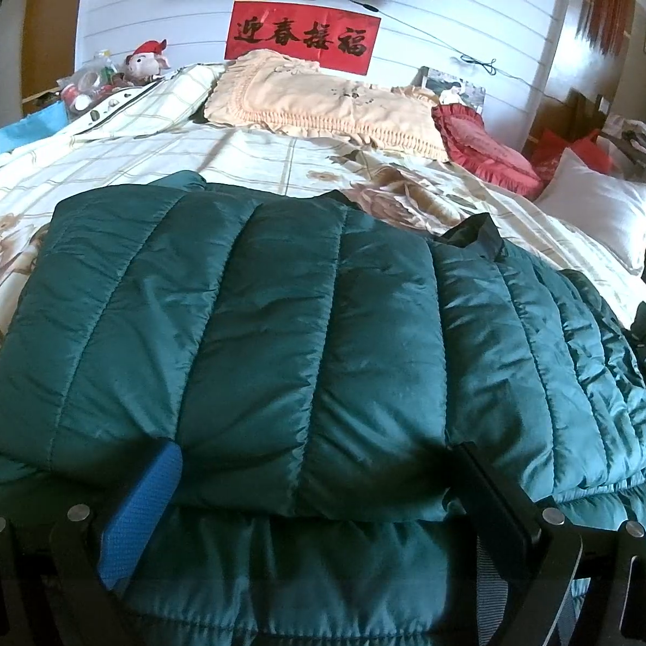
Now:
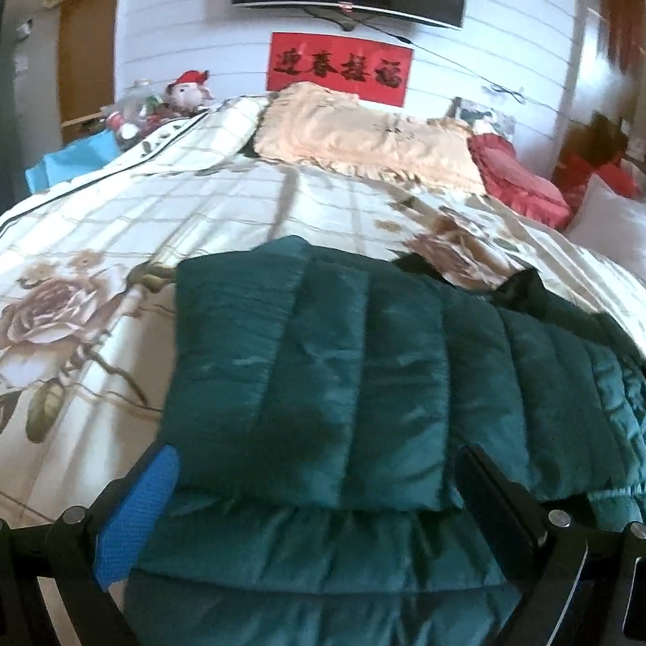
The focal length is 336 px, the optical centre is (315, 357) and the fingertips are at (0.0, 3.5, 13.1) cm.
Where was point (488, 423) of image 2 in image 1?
[377, 395]
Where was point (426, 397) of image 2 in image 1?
[284, 352]
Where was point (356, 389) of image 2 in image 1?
[194, 345]
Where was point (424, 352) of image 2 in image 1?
[295, 286]
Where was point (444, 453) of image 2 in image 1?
[303, 435]
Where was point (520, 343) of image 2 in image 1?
[454, 281]
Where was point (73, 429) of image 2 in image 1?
out of view
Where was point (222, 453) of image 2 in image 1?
[28, 416]
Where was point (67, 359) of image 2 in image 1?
out of view
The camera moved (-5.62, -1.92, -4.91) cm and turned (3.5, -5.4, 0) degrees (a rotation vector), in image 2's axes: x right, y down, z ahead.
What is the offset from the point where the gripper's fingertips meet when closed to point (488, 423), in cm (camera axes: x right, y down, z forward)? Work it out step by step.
Match in image 1: (377, 395)
Lens distortion: too large to triangulate
Depth by eye ≈ 15.5 cm
Right of the camera ≈ 9.0 cm
Down from the camera ≈ 3.4 cm
Offset = (right, down, depth) − fingertips = (9.0, 3.4, 15.5) − (0.0, 3.5, 13.1) = (9.0, -0.1, 2.4) cm
Would the fingertips close on that exact spot? no
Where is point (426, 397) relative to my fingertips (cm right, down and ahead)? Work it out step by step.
Match in image 1: (284, 352)
Lens distortion: small
Corrected for the turn = (284, 352) rotated by (-3.5, 5.4, 0) degrees = (316, 373)
Shift in x = 316 − 426 = -110 px
Pixels from centre = 316 − 315 = 1 px
Depth = (focal length × move right − pixels from centre × move ahead) / shift = (336 × (-5.62) − 1 × (-4.91)) / (-110) = (-1888.32 − (-4.91)) / (-110) = -1883.41 / (-110) = 17.1 cm
Right of the camera ≈ 6.0 cm
Down from the camera ≈ 2.2 cm
Offset = (right, down, depth) − fingertips = (6.0, 2.2, 17.1) − (0.0, 3.5, 13.1) = (6.0, -1.3, 4.0) cm
Would the fingertips close on that exact spot? no
